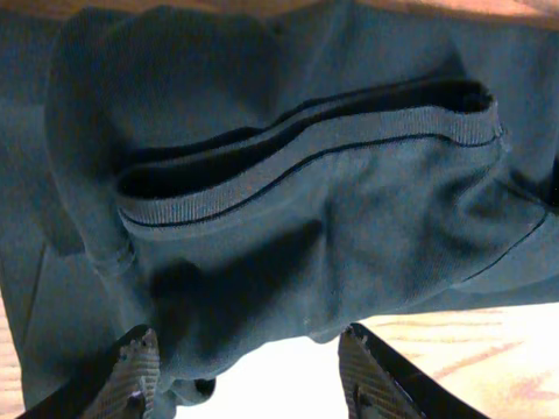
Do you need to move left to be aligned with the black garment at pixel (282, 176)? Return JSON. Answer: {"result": false}
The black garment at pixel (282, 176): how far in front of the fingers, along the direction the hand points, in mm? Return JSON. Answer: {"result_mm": 64}
